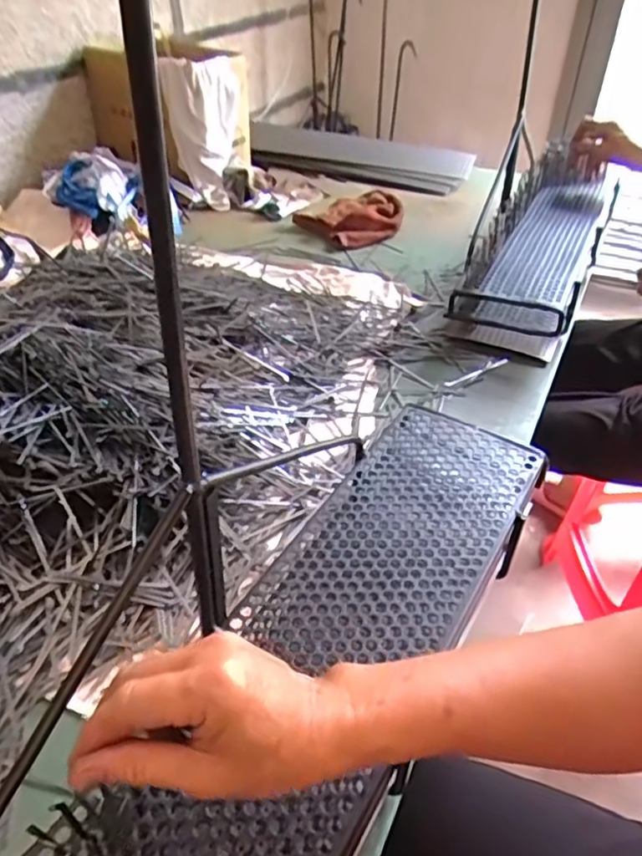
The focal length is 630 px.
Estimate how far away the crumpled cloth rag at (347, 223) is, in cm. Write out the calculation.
Opposite edges: (296, 225), (399, 199)
True span ≈ 19.7 cm
Span in the image = √((399 − 296)² + (225 − 199)²) = 106 px
Distance from the camera = focal length × true span ÷ span in the image = 630 × 19.7 ÷ 106 = 117.1 cm
